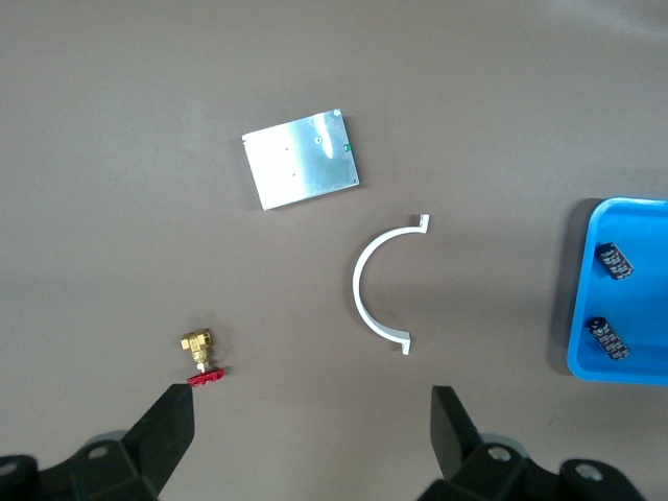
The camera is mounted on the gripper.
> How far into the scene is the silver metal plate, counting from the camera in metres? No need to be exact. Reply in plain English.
It's about 0.52m away.
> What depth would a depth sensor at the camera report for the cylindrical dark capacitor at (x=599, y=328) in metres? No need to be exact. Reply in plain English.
Estimated at 0.57m.
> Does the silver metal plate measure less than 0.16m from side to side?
yes
